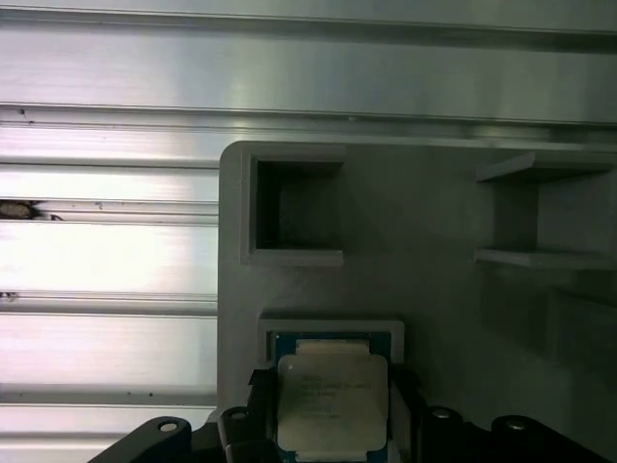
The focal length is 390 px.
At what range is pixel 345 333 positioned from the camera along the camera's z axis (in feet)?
0.494

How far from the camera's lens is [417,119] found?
0.168m

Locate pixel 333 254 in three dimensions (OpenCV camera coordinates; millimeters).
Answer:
(8, 7, 123)

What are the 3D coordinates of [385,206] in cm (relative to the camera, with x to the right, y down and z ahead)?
(3.2, -1.0, 16.2)

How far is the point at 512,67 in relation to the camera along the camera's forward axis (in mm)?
168

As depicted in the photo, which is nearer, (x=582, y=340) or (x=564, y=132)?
(x=582, y=340)

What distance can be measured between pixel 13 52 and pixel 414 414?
208 mm

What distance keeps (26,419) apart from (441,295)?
0.618 feet

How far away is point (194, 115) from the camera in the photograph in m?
0.165

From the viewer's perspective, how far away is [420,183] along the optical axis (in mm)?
162

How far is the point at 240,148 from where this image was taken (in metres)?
0.161

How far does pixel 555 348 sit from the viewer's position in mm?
162

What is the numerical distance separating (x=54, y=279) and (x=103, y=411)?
0.202ft

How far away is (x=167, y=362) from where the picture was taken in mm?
167

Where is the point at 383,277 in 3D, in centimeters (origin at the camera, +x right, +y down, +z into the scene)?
(3.1, 1.9, 16.2)

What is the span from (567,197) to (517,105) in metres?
0.050

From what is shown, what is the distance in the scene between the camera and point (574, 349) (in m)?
0.152

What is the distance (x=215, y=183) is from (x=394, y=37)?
100 millimetres

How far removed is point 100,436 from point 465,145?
205 mm
